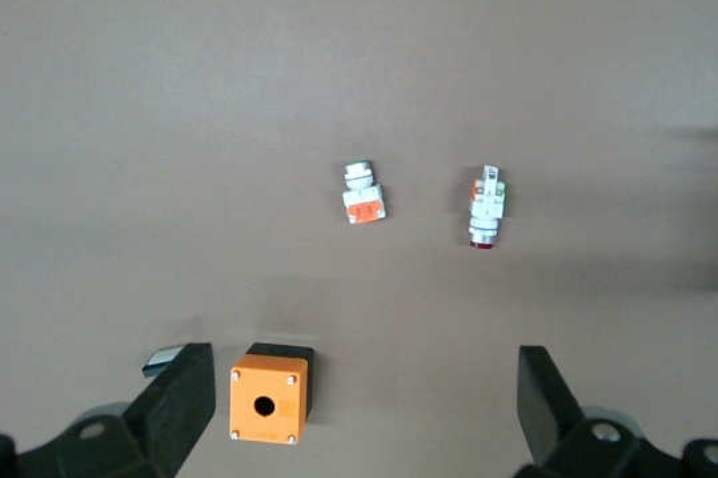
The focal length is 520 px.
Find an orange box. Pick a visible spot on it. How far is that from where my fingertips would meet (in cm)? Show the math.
Where the fingertips would meet: pixel (366, 375), depth ≈ 16.4 cm
Orange box: pixel (271, 377), depth ≈ 51.5 cm
Forward = object depth - fingertip depth = 51.5 - 16.4 = 35.1 cm
Right of the fingertips ≈ -11.7 cm
Down from the fingertips ≈ 13.5 cm
Total distance = √(forward² + right² + down²) = √(35.1² + (-11.7)² + 13.5²) = 39.4 cm
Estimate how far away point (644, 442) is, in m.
0.107
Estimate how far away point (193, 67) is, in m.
0.548
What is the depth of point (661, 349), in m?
0.550
